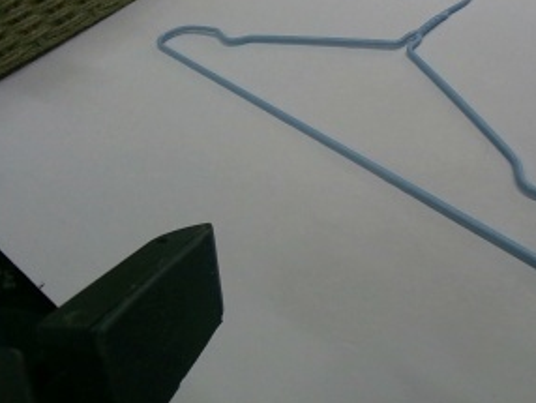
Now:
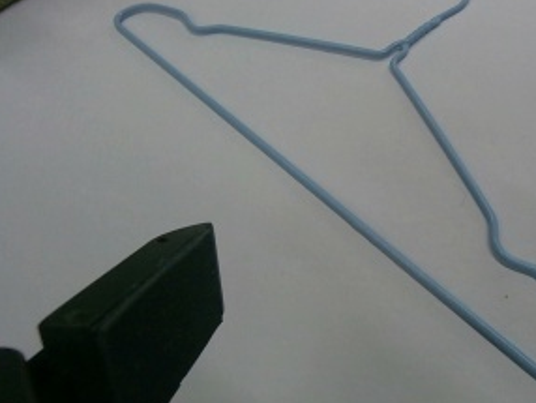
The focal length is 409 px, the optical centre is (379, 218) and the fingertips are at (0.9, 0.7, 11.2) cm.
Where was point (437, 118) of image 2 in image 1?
[455, 88]
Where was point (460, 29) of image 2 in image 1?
[467, 19]
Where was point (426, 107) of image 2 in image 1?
[443, 80]
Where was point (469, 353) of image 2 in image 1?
[509, 275]
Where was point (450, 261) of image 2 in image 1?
[481, 200]
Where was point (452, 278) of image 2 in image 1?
[484, 214]
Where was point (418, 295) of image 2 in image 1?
[454, 231]
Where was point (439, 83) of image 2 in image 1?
[453, 61]
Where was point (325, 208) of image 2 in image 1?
[358, 168]
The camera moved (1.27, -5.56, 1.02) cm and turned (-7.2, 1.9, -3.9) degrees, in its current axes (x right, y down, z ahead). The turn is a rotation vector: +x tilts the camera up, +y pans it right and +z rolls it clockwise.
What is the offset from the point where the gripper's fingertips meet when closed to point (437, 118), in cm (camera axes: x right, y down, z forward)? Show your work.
In image 1: (455, 88)
Lens distortion: small
Without the rotation = (455, 88) rotated by (7.2, -1.9, 3.9) degrees = (455, 35)
Disparity in y = 35 - 118 = -83 px
Pixels from centre = 35 - 218 = -183 px
Depth = (focal length * move down - pixels from centre * move ahead) / disparity = (409 * (-5.56) - (-183) * 1.02) / (-83) = (-2274.04 - (-186.66)) / (-83) = -2087.38 / (-83) = 25.1 cm
Right of the camera = (x - centre x) * depth / focal length = (437 - 379) * 25.1 / 409 = 3.6 cm
Down from the camera = (y - centre y) * depth / focal length = (118 - 218) * 25.1 / 409 = -6.1 cm
Offset = (right, down, depth) - fingertips = (3.6, -6.1, 25.1) - (0.9, 0.7, 11.2) = (2.7, -6.8, 13.9) cm
Is that point where the fingertips would close? no
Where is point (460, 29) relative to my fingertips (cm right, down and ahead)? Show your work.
In image 1: (467, 19)
Lens distortion: small
Without the rotation = (467, 19) rotated by (7.2, -1.9, 3.9) degrees = (475, -41)
Disparity in y = -41 - 29 = -70 px
Pixels from centre = -41 - 218 = -259 px
Depth = (focal length * move down - pixels from centre * move ahead) / disparity = (409 * (-5.56) - (-259) * 1.02) / (-70) = (-2274.04 - (-264.18)) / (-70) = -2009.86 / (-70) = 28.7 cm
Right of the camera = (x - centre x) * depth / focal length = (460 - 379) * 28.7 / 409 = 5.7 cm
Down from the camera = (y - centre y) * depth / focal length = (29 - 218) * 28.7 / 409 = -13.3 cm
Offset = (right, down, depth) - fingertips = (5.7, -13.3, 28.7) - (0.9, 0.7, 11.2) = (4.8, -14.0, 17.5) cm
Is that point where the fingertips would close? no
